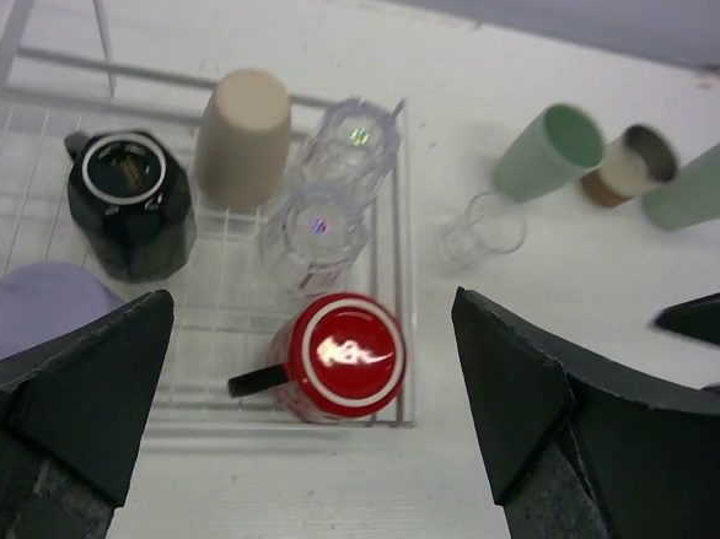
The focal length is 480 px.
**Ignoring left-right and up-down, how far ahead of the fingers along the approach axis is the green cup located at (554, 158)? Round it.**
Looks like 29 centimetres.

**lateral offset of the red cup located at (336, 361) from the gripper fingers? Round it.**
1 centimetre right, roughly.

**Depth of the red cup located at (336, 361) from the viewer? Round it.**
31 centimetres.

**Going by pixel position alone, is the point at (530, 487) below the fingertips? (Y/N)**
Y.

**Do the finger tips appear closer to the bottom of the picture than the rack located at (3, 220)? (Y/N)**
Y.

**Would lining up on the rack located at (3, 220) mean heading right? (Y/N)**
N

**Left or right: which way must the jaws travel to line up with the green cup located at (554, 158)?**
For the green cup located at (554, 158), it's right.

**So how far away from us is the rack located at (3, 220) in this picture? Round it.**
The camera is 40 centimetres from the rack located at (3, 220).

